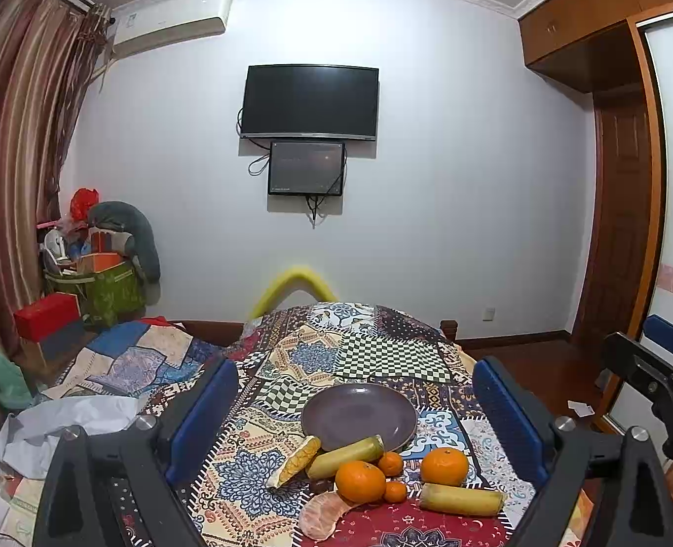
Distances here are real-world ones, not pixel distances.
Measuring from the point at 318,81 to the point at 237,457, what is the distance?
1660 mm

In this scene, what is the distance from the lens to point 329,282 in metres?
1.74

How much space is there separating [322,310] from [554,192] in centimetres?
186.5

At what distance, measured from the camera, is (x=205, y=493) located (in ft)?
0.92

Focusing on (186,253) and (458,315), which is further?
(458,315)

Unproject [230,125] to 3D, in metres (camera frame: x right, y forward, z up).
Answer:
(-0.610, 1.494, 0.830)

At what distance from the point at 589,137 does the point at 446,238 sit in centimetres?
155.6

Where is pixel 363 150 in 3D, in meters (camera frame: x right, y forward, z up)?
(0.141, 1.572, 0.674)

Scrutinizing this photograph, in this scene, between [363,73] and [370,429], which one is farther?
[363,73]

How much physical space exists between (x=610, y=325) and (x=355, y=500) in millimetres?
2226

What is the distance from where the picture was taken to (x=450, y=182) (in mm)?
1633

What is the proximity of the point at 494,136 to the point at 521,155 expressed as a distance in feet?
0.77

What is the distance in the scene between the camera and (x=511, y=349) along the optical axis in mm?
1873

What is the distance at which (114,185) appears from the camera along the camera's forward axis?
1500 mm

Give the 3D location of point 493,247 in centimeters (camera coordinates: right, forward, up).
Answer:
(99.8, 174.9, 16.7)

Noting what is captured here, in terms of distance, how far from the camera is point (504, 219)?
5.593ft

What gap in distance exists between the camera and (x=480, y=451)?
394mm

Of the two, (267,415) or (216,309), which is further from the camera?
(216,309)

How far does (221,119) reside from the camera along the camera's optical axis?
148.0 cm

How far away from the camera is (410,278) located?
69.58 inches

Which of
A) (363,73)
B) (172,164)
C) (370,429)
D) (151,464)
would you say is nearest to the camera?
(151,464)

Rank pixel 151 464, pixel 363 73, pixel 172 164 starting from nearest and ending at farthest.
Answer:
pixel 151 464 < pixel 363 73 < pixel 172 164

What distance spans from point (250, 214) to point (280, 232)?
195 millimetres
